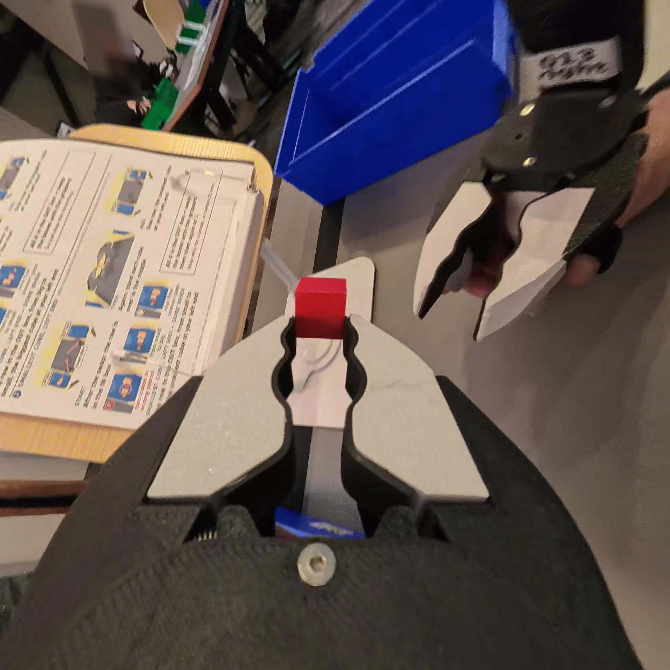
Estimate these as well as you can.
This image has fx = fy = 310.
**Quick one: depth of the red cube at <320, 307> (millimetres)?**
Around 124 mm

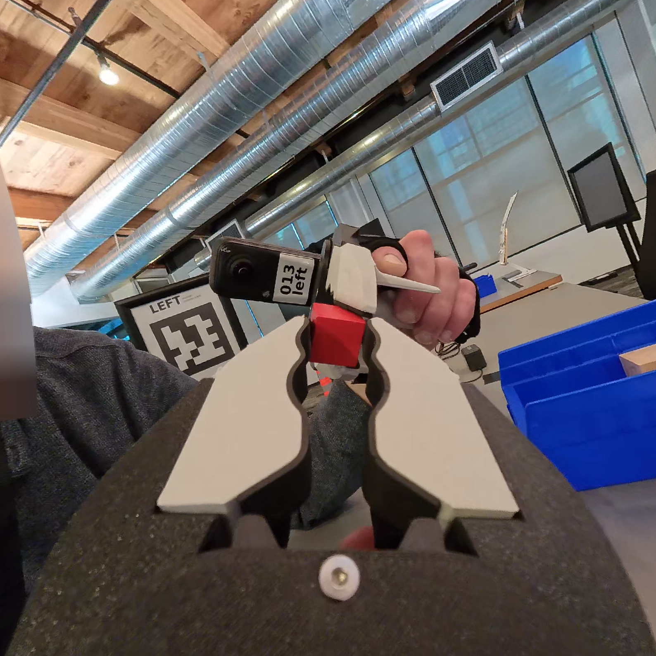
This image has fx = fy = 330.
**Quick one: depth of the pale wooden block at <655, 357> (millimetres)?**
Around 376 mm

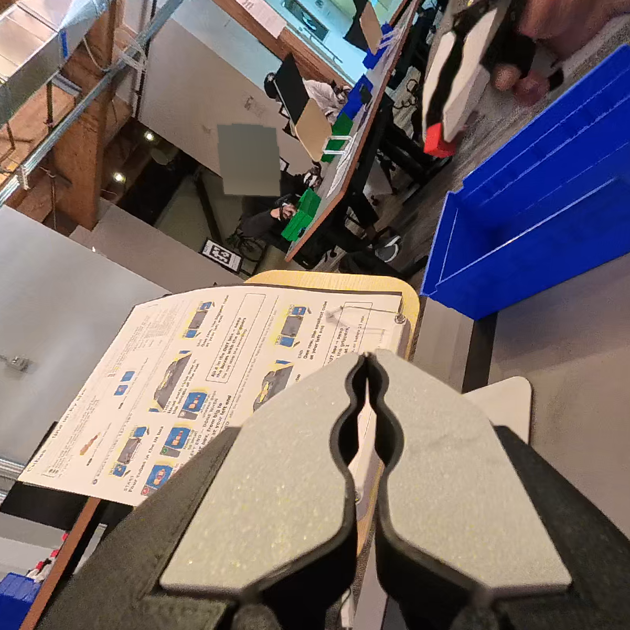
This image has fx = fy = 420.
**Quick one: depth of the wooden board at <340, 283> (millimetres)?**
Around 523 mm

